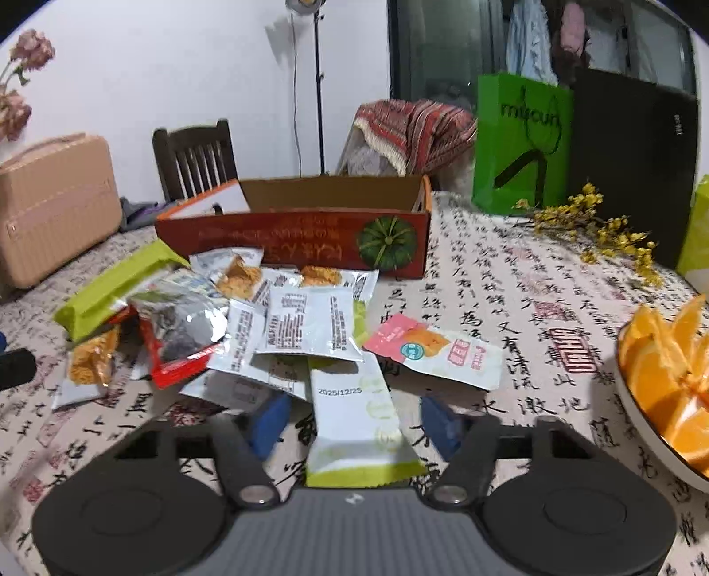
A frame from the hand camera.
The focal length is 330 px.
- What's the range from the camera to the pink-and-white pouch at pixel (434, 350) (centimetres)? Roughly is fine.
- Around 21 centimetres
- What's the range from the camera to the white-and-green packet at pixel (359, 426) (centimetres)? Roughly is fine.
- Around 16 centimetres
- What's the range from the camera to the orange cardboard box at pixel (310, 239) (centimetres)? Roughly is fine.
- Around 32 centimetres
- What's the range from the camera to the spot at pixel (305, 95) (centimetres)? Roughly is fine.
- Around 149 centimetres
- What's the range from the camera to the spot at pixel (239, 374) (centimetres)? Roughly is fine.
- Around 18 centimetres
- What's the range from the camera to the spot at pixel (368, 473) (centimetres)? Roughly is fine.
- Around 14 centimetres
